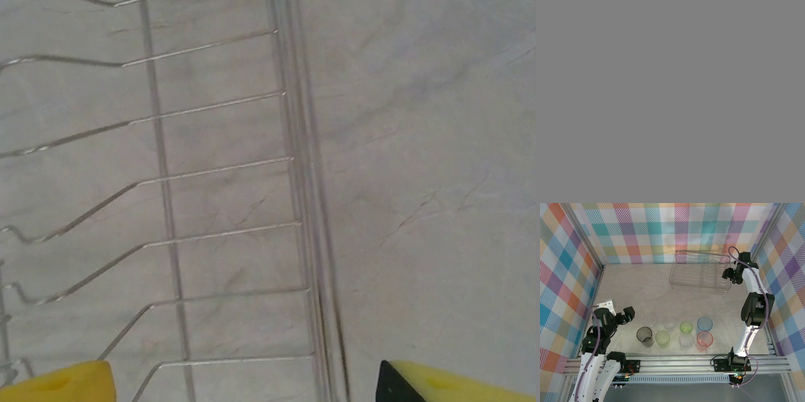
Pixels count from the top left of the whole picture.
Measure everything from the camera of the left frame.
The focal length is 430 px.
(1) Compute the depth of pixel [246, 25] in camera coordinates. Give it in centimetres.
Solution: Somewhere near 23 centimetres.
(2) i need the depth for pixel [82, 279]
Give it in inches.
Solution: 10 inches.
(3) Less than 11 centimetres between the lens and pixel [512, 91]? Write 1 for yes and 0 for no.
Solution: 0
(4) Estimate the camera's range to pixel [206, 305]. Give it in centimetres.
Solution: I'd estimate 23 centimetres.
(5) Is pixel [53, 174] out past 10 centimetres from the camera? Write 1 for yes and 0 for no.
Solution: 1
